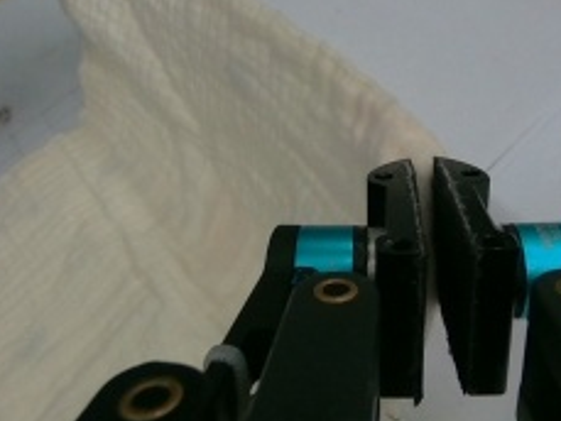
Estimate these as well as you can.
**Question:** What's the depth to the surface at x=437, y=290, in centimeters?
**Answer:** 9.9 centimeters

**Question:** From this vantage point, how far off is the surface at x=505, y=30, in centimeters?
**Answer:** 25.1 centimeters

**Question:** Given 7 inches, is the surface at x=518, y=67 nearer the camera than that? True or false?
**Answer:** false

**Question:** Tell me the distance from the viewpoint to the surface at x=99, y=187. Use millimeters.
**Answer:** 309 millimeters

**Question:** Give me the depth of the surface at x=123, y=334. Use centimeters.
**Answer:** 24.7 centimeters

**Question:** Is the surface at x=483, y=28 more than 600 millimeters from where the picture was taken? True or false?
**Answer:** false

